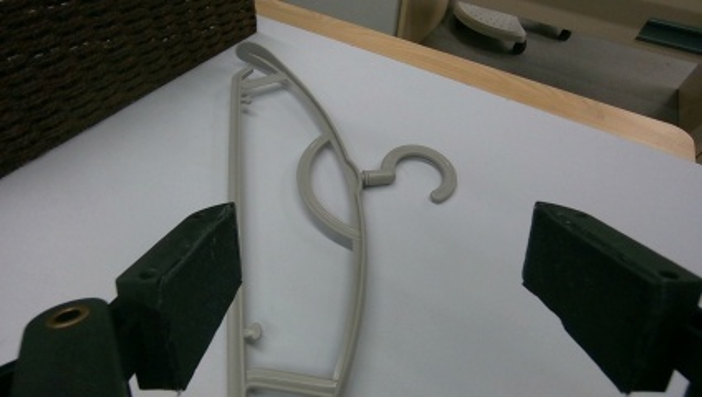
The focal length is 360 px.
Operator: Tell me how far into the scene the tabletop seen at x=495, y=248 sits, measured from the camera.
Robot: 27 centimeters
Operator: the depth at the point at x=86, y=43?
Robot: 30 centimeters
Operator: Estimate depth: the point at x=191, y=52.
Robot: 39 centimeters
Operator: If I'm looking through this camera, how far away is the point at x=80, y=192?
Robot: 28 centimeters
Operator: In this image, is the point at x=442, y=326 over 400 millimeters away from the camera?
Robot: Nope
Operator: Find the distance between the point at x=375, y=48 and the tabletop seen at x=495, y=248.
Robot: 34 centimeters
